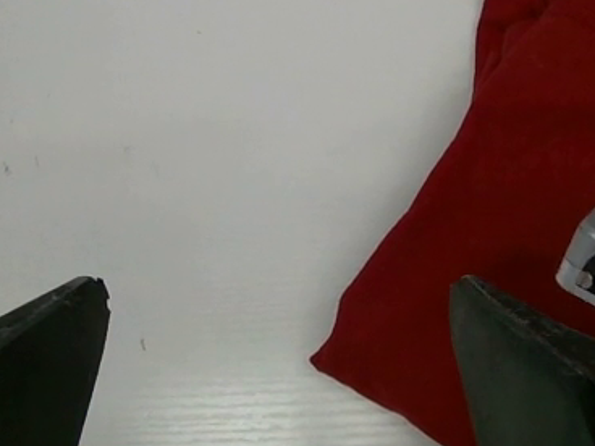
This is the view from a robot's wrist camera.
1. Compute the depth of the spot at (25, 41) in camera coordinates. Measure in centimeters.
41.7 cm
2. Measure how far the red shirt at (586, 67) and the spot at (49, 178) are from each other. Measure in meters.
0.298 m
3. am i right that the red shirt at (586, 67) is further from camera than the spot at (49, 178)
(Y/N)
N
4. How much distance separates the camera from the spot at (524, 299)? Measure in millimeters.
293 mm
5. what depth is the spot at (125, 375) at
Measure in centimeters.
32.5 cm
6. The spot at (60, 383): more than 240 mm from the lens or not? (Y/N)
N
